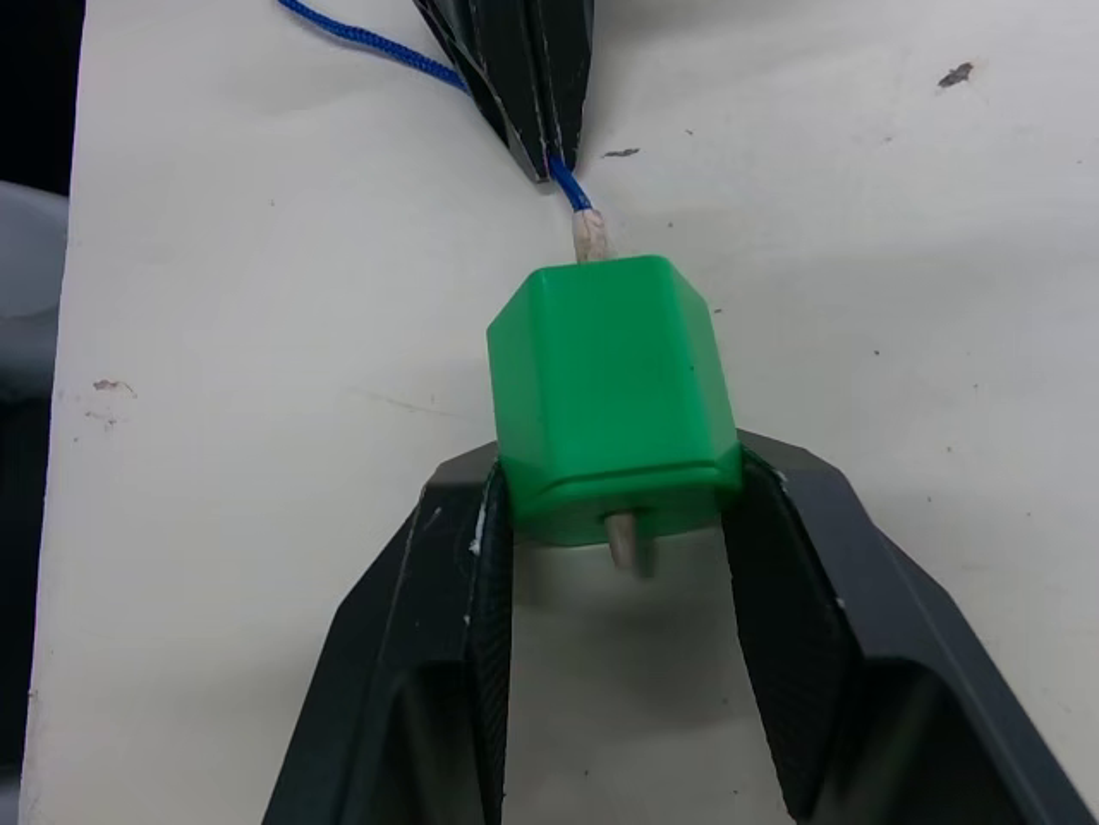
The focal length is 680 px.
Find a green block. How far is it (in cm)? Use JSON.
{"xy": [605, 361], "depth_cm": 8.0}
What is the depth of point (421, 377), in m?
0.110
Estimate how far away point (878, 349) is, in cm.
10.6
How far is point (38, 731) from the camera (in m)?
0.098
